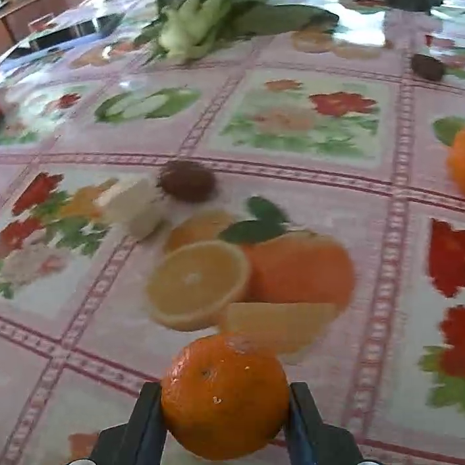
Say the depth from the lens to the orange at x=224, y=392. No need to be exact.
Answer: 10cm.
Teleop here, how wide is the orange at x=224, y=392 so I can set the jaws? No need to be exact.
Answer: 3cm.
